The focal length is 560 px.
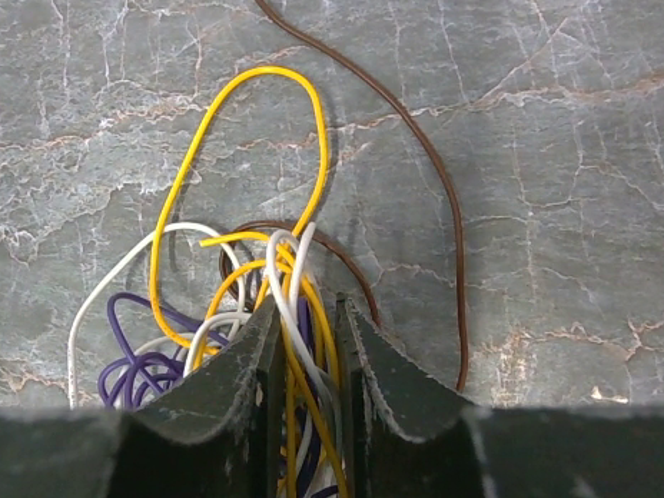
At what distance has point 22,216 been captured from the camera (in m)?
0.177

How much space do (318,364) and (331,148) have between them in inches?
2.39

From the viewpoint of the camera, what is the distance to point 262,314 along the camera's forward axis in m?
0.130

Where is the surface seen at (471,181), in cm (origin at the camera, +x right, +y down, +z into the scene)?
(3.8, -1.9, 15.3)

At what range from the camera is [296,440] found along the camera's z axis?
14.0 cm

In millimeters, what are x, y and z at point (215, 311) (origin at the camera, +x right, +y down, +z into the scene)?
(-34, 18, 164)

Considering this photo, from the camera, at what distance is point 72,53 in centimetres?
17.2

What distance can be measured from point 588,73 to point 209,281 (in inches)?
4.71

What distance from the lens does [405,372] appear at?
0.094 meters

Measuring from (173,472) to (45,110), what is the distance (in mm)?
164

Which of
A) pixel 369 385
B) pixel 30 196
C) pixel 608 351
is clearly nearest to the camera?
pixel 369 385

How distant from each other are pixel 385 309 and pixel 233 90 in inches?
3.05

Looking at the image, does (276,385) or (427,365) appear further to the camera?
(427,365)

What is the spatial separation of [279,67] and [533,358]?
0.108 m

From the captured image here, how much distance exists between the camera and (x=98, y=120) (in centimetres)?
17.2

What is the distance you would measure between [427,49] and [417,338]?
0.263 ft

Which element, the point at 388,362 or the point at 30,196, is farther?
the point at 30,196

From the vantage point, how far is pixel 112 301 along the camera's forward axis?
0.173 m

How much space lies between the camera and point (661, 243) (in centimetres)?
14.6

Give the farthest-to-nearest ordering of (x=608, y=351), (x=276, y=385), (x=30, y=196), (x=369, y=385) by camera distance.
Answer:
(x=30, y=196) → (x=608, y=351) → (x=276, y=385) → (x=369, y=385)

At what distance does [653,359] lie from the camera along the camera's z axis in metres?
0.147

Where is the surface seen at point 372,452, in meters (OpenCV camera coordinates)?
(0.005, 0.025, 0.069)

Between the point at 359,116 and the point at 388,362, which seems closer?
the point at 388,362
